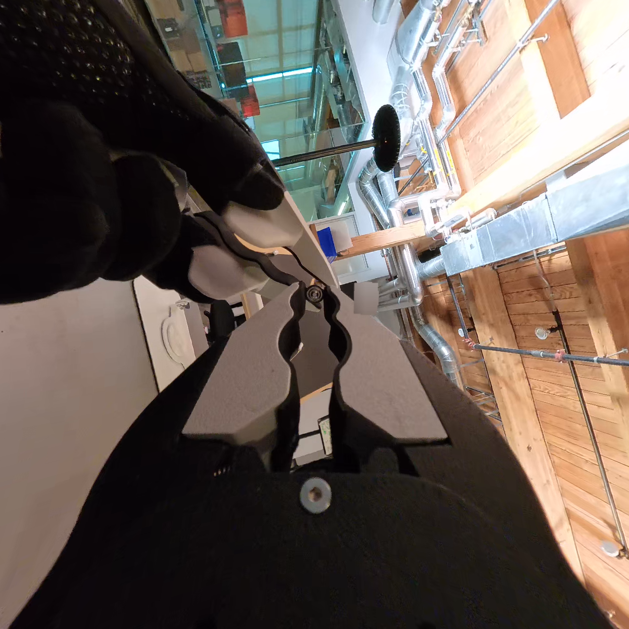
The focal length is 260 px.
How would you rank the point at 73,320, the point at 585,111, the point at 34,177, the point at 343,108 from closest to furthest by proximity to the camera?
1. the point at 34,177
2. the point at 73,320
3. the point at 585,111
4. the point at 343,108

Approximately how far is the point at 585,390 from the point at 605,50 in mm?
2704

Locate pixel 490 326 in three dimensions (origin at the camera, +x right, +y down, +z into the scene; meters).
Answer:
(2.083, 0.146, 3.127)

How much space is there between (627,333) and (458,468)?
2880 millimetres

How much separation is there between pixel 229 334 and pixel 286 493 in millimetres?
60

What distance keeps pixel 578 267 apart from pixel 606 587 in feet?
11.718

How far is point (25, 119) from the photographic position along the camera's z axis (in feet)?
0.214

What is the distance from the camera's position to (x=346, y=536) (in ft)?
0.146

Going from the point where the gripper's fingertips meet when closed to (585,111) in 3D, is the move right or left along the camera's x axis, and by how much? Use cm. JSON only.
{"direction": "right", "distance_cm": 156.5}

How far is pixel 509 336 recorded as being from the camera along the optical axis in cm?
313.4

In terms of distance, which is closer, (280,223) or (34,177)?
(34,177)

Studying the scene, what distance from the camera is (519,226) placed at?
5.985 ft

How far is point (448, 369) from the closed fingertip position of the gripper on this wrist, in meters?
3.693

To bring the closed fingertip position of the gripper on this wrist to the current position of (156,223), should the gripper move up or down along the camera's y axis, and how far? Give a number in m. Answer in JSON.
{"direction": "up", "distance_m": 0.019}

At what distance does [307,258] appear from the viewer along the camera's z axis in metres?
0.158

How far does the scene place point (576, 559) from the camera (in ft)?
10.037

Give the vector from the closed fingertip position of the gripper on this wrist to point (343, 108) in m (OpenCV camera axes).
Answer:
(0.499, -3.571, 4.451)

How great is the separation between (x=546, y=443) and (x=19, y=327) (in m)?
4.417

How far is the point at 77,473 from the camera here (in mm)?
237

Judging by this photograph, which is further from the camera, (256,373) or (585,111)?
(585,111)

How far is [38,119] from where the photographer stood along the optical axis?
66 mm

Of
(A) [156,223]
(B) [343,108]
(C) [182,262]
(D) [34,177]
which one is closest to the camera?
(D) [34,177]

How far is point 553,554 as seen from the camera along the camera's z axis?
46mm

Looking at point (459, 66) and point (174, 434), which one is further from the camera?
point (459, 66)

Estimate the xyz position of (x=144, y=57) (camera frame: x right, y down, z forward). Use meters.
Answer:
(-0.054, -0.082, 0.084)

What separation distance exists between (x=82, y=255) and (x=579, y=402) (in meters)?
3.818

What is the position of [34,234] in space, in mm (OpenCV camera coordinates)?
(-73, -21, 69)
